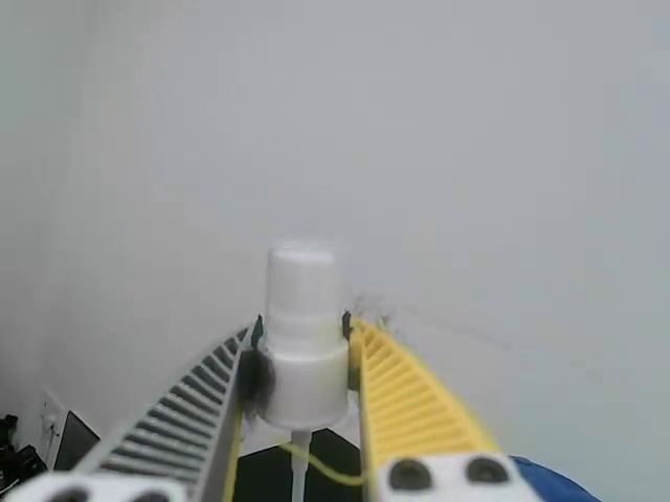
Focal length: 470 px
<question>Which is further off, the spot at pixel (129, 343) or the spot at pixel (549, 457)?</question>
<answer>spot at pixel (129, 343)</answer>
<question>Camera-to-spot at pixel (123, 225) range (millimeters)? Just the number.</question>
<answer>1177</answer>
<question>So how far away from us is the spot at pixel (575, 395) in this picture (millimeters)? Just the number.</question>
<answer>541</answer>
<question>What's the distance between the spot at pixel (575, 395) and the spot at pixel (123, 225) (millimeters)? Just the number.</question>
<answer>1029</answer>
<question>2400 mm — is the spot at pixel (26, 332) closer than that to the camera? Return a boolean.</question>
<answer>True</answer>
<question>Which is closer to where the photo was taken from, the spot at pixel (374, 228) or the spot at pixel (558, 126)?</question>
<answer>spot at pixel (558, 126)</answer>
